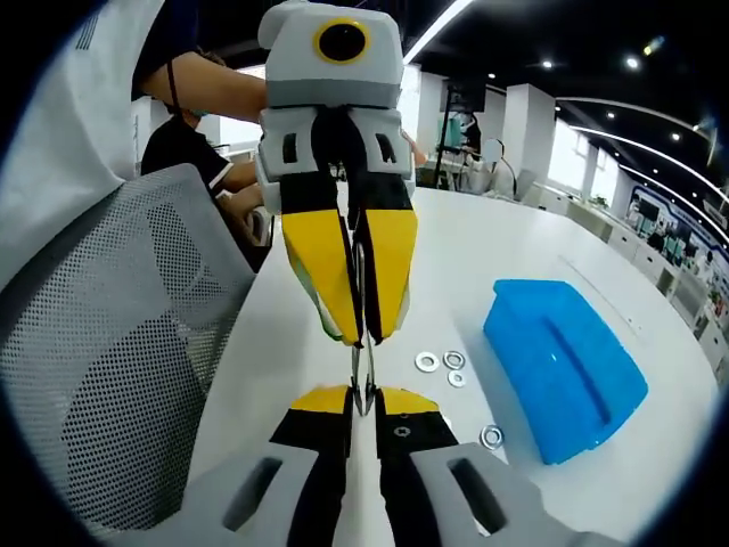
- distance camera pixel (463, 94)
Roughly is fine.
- Around 139 centimetres.
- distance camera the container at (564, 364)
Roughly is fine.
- Around 17 centimetres.
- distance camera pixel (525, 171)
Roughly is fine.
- Around 194 centimetres.
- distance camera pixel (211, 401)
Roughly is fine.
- Around 13 centimetres.
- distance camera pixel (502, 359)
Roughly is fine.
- Around 18 centimetres.
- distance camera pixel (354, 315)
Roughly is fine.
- Around 8 centimetres.
